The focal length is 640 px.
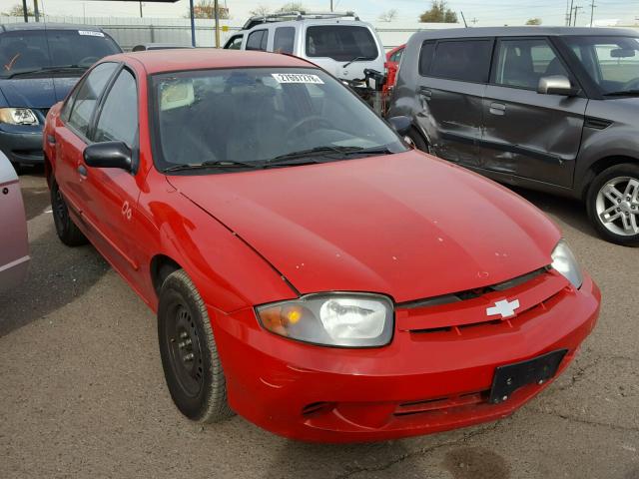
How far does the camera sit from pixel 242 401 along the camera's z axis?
2.37 metres

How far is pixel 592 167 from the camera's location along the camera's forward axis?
532cm

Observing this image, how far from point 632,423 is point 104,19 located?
147 ft

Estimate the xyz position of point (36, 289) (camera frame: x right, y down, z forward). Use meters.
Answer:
(-1.88, 0.34, 4.26)

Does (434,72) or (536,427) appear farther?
(434,72)

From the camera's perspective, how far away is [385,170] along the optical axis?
3.31 meters

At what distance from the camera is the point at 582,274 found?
289 centimetres

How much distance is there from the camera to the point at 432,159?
12.1 feet

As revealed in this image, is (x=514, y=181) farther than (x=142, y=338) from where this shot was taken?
Yes

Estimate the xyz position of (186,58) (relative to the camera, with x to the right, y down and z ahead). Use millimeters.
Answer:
(-799, -1086, 3838)

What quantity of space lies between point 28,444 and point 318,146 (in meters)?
1.99

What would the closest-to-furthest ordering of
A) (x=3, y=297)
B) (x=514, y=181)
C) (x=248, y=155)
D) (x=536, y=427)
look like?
1. (x=536, y=427)
2. (x=248, y=155)
3. (x=3, y=297)
4. (x=514, y=181)

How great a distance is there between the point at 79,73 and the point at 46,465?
6.51 meters

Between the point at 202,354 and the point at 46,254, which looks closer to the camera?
the point at 202,354

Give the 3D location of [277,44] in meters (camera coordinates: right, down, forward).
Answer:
(-0.69, -3.18, 10.44)

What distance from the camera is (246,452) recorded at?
260cm

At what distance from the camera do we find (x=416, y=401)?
88.4 inches

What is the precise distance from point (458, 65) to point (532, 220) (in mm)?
3942

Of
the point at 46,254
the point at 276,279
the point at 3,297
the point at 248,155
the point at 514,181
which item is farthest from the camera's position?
the point at 514,181

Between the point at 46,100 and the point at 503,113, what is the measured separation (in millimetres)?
5015

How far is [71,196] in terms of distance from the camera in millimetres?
4406

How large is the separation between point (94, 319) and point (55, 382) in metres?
0.75

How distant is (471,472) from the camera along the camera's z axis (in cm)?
248
